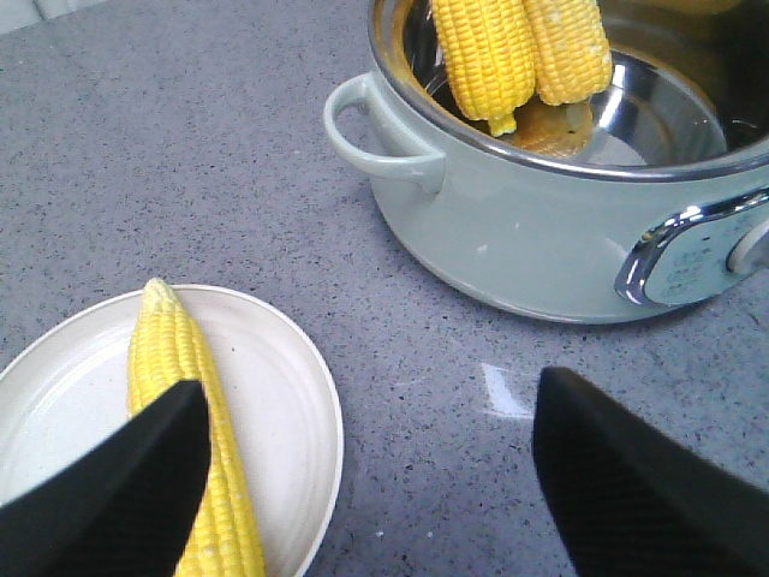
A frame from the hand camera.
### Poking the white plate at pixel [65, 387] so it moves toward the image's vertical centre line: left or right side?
Left.

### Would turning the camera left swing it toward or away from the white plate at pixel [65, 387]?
Toward.

